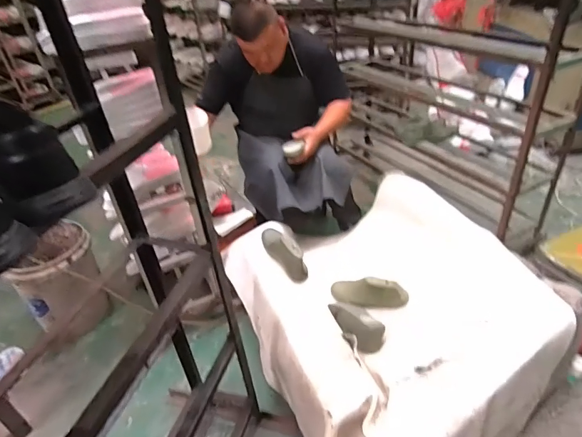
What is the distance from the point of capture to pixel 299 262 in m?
1.213

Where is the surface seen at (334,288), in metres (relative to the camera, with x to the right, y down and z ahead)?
(0.145, 0.232, 1.324)

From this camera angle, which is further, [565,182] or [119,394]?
[565,182]

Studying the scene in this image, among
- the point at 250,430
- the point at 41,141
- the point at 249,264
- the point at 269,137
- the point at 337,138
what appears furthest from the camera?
the point at 337,138

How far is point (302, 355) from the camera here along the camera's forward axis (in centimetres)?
101.8

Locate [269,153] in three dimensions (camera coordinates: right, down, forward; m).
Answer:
(-0.085, -0.261, 1.619)

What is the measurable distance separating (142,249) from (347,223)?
1048mm

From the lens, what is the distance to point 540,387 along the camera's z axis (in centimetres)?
109.0

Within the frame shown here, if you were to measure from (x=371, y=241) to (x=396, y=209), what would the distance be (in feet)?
0.564

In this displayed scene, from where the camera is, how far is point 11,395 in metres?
1.371

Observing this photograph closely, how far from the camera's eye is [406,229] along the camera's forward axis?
1.587 metres

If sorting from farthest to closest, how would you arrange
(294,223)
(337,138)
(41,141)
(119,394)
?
(337,138)
(294,223)
(119,394)
(41,141)

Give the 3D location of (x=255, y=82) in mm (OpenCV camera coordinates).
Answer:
(-147, -564, 1662)

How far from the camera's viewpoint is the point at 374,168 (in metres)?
2.558

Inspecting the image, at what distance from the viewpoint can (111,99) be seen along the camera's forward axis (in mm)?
1078

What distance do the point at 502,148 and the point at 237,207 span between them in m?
1.831

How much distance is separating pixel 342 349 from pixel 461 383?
276mm

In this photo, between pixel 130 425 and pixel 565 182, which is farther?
pixel 565 182

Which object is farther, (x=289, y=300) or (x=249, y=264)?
(x=249, y=264)

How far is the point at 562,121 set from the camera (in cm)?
144.7

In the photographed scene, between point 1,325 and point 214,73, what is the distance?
141.7 cm

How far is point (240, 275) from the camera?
142.6 centimetres

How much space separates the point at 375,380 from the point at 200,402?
402 millimetres
